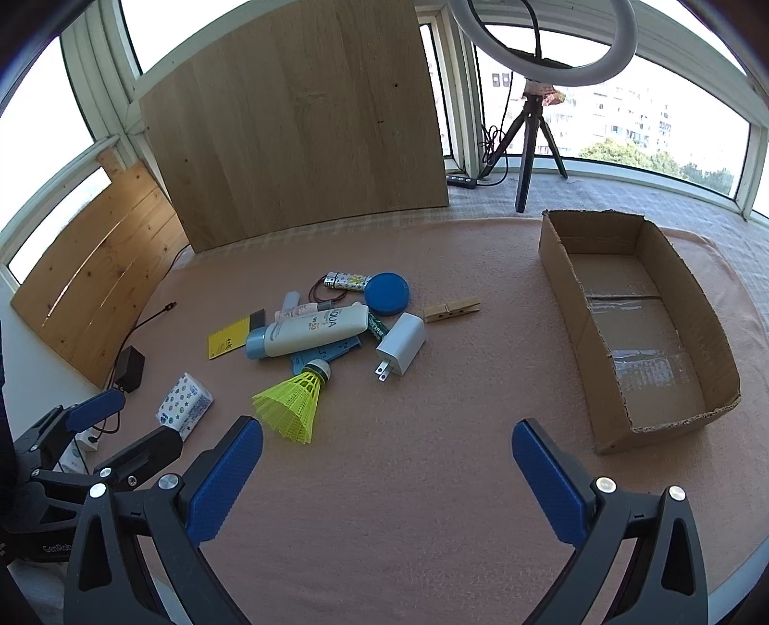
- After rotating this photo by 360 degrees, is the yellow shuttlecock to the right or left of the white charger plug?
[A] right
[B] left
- B
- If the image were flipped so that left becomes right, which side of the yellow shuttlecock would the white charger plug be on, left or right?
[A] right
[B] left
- B
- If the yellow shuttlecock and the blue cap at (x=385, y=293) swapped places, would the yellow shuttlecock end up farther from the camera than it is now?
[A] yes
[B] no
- A
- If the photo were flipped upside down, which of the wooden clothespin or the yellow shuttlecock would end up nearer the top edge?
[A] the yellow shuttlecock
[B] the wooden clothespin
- A
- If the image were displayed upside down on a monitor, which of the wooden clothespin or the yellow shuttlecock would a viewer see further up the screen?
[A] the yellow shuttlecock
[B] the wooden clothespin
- A
